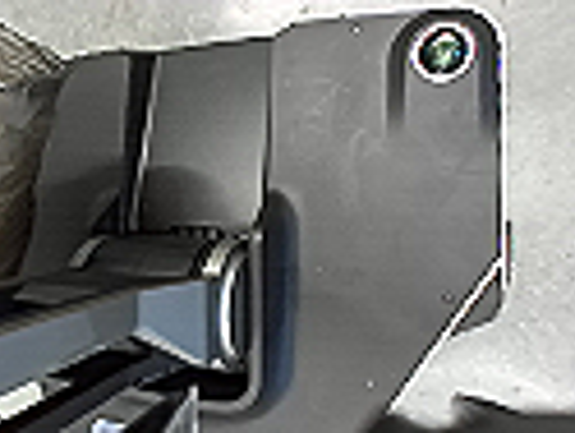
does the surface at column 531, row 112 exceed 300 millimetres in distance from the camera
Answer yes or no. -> Yes.
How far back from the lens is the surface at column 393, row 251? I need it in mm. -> 399 millimetres.
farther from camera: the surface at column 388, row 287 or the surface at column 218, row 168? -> The surface at column 218, row 168.
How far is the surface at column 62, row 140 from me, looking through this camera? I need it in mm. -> 528 millimetres.
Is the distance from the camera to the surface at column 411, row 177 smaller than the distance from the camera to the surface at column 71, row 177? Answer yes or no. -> Yes.
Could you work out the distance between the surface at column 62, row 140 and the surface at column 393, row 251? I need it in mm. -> 434 millimetres.
